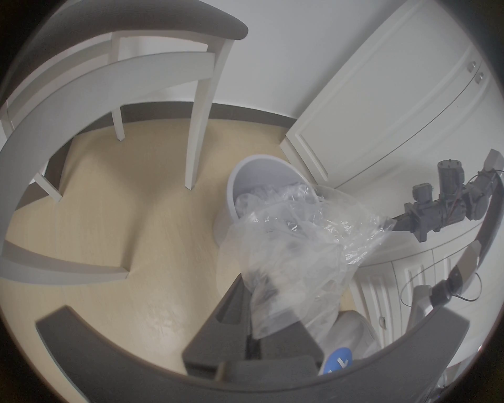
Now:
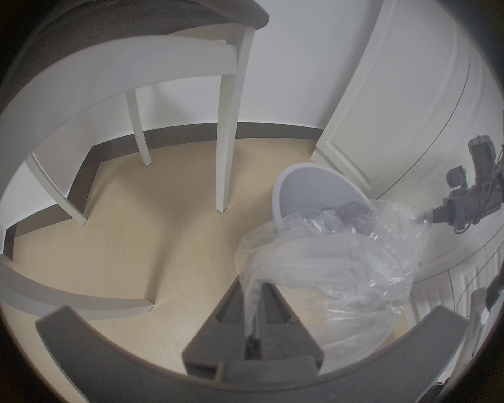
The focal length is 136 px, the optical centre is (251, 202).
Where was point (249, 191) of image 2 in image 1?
[217, 172]
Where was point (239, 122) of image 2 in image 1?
[216, 104]
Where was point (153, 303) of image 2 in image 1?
[128, 270]
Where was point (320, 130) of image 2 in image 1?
[293, 120]
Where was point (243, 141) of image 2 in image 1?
[217, 121]
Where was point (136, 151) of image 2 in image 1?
[110, 125]
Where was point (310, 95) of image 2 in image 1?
[289, 86]
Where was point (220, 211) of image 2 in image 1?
[189, 188]
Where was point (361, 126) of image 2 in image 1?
[328, 125]
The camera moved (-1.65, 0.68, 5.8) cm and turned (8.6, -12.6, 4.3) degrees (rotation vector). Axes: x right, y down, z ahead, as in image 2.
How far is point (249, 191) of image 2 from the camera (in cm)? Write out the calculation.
Same point in image 1: (217, 172)
Lens distortion: small
Corrected for the turn = (217, 172) rotated by (-8.6, 12.6, -4.3) degrees = (247, 195)
Shift in y = 195 − 191 = 4 px, too small to triangulate
Depth ≈ 48.3 cm
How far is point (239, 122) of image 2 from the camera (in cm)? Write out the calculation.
Same point in image 1: (216, 104)
Lens distortion: too large to triangulate
Depth ≈ 61.5 cm
